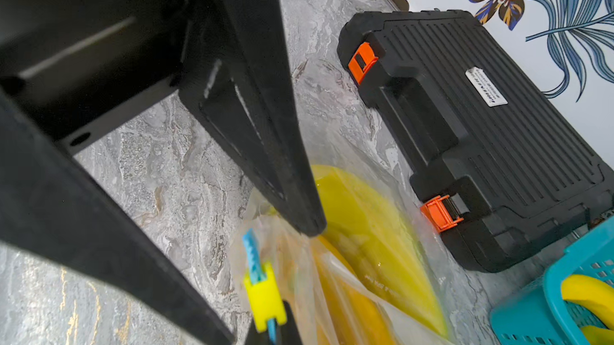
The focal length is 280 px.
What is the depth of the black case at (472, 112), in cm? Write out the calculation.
Physical size: about 35.2 cm
Opposite edges: (414, 13), (550, 243)
Size in pixels = sqrt((550 - 414)^2 + (243 - 13)^2) = 267 px
Depth = focal length * physical size / size in pixels = 280 * 35.2 / 267 = 36.9 cm
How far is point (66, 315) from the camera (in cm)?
23.7
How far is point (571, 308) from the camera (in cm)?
36.2
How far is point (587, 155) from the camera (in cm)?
39.3
